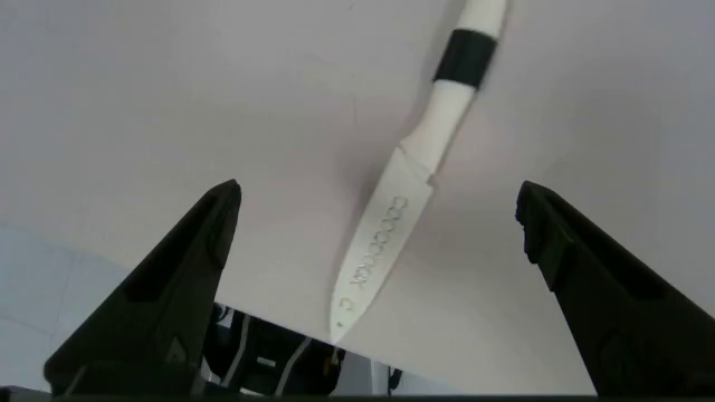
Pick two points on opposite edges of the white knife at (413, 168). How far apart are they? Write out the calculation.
Actual size ~ 2.1 cm
Endpoints: (391, 157), (430, 177)
Size in the image = sqrt((430 - 391)**2 + (177 - 157)**2) = 44 px
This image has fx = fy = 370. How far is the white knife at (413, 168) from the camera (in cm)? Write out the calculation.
Distance = focal length * actual size / size in the image = 370 * 2.1 / 44 = 17.7 cm
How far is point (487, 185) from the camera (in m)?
0.167
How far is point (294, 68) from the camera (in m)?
0.169
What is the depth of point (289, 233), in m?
0.184
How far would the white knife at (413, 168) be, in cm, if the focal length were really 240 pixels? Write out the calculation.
Distance = focal length * actual size / size in the image = 240 * 2.1 / 44 = 11.5 cm
